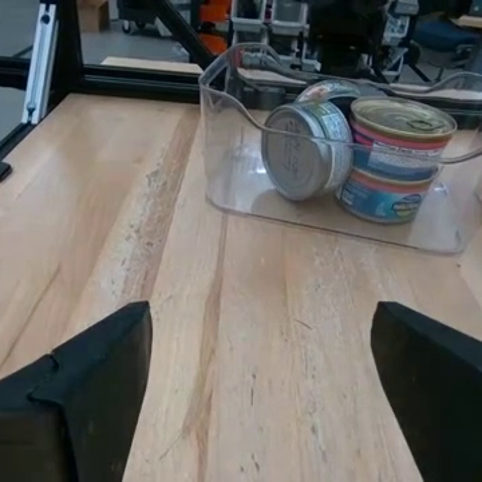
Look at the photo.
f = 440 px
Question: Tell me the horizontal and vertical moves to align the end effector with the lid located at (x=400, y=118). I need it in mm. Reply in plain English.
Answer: Move 144 millimeters right and 26 millimeters up.

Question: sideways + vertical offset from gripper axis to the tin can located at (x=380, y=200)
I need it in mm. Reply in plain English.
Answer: It's 132 millimeters right and 42 millimeters down.

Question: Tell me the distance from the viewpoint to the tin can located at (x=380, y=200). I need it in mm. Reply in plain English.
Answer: 381 millimeters or so.

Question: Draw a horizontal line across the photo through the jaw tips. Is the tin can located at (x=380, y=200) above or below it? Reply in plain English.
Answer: In the photo, the tin can located at (x=380, y=200) is above the jaw tips.

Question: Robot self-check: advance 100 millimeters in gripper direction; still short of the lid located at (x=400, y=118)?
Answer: Yes.

